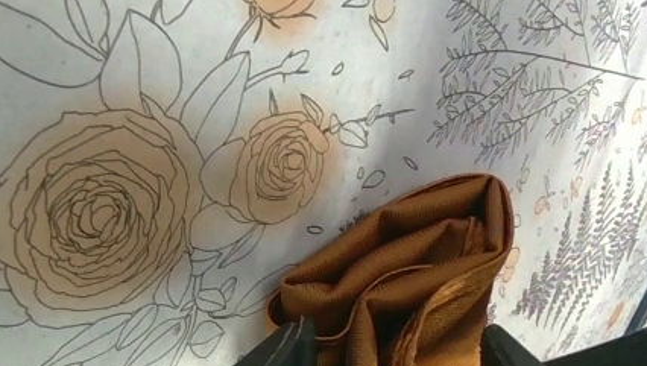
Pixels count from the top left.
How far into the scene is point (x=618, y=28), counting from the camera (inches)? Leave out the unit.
10.0

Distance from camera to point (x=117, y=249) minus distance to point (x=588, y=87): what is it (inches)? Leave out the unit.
-4.9

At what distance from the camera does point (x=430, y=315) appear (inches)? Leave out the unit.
6.9

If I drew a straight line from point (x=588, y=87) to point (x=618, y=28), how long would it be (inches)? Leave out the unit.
1.1

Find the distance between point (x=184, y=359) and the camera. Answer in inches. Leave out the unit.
5.7

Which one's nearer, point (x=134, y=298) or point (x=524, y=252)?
point (x=134, y=298)

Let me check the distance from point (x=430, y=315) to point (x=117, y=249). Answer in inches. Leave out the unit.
3.4

